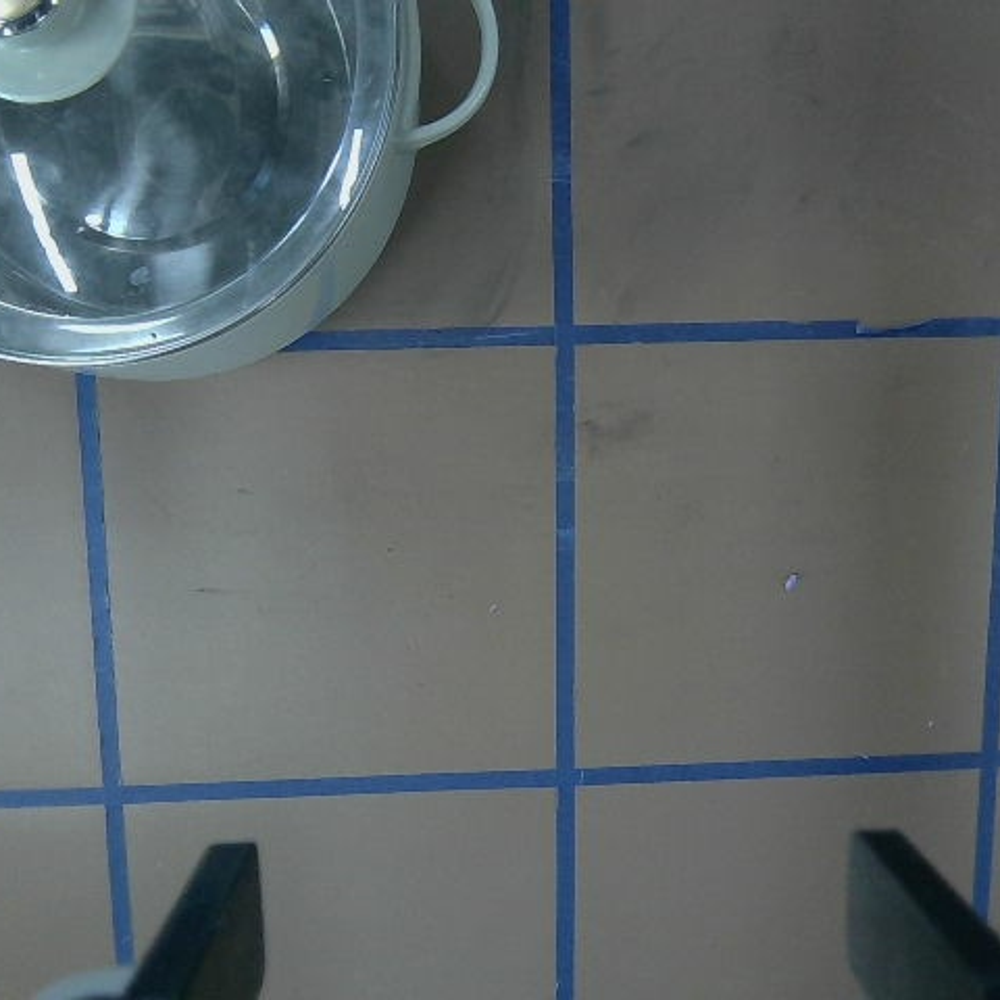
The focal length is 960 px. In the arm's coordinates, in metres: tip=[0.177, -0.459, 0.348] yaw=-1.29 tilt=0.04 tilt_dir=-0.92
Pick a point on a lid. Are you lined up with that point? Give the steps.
Lid: pixel (107, 219)
Going straight down, the gripper lands at: (477, 559)
Error right in the picture ≈ -0.145 m
Error up in the picture ≈ 0.153 m
Picture right, in the arm's axes = (cos(yaw), sin(yaw)) = (cos(-1.29), sin(-1.29)) = (0.277, -0.961)
Picture up, in the arm's axes = (-sin(yaw), cos(yaw)) = (0.961, 0.277)
Move = error right · picture right + error up · picture up = -0.145 · (0.277, -0.961) + 0.153 · (0.961, 0.277) = (0.107, 0.182) m
Target = tip + move = (0.177, -0.459) + (0.107, 0.182) = (0.284, -0.277) m
Distance to move = √(0.107² + 0.182²) = 0.211 m
Lined up (within 0.02 m)? 0.211 ≥ 0.02, so no
